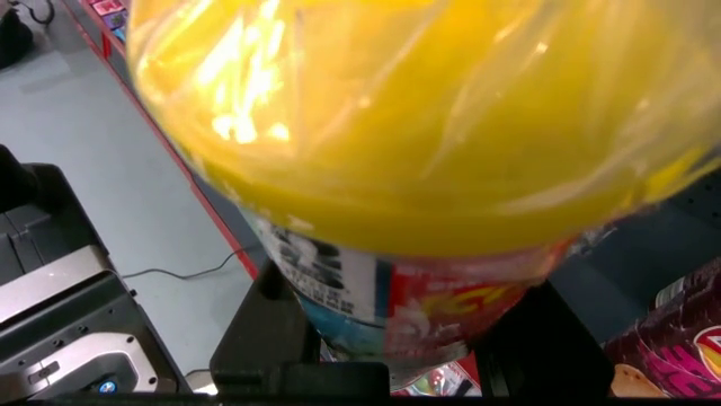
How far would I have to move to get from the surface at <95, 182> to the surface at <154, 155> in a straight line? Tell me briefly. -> Roughly 25 centimetres.
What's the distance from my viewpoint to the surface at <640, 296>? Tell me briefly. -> I'd estimate 36 centimetres.
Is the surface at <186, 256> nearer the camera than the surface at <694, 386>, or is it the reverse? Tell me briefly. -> That's the surface at <694, 386>.
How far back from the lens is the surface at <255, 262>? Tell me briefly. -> About 128 centimetres.
